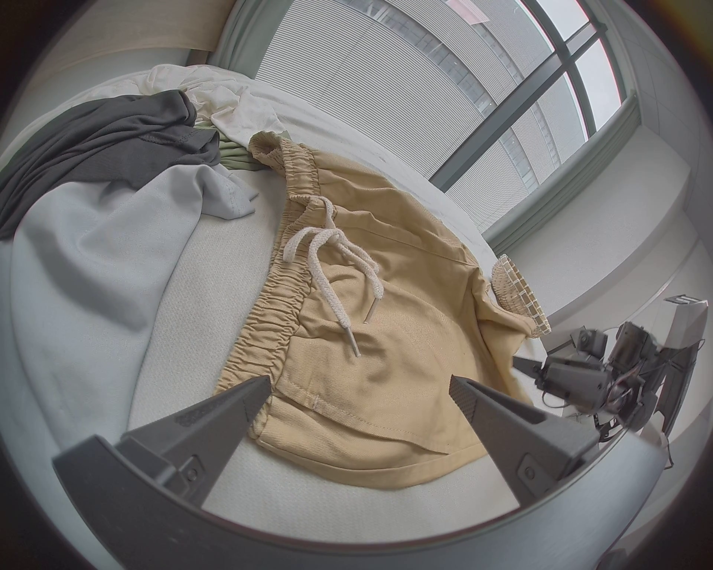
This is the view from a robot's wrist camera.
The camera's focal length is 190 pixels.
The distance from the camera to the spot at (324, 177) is 160 mm.
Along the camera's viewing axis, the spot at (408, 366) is 147 mm out.
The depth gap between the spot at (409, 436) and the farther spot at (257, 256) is 28 mm.
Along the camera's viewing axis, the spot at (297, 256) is 139 mm out.
